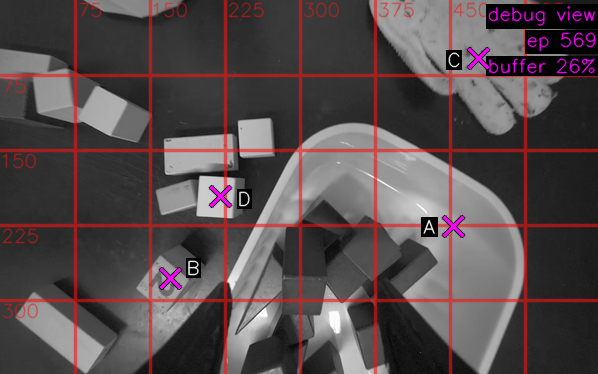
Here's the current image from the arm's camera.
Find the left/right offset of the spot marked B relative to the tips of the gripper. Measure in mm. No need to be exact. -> left: 101
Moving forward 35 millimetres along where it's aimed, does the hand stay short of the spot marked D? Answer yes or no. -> Yes
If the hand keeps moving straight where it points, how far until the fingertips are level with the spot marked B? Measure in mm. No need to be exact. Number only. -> 48
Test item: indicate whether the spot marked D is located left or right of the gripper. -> left
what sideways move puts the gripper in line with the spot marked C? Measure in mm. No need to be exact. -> right: 166
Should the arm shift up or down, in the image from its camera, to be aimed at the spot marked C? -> up
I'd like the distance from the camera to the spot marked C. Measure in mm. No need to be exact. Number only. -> 196
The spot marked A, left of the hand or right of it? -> right
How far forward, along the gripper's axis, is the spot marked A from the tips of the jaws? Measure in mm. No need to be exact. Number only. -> 84
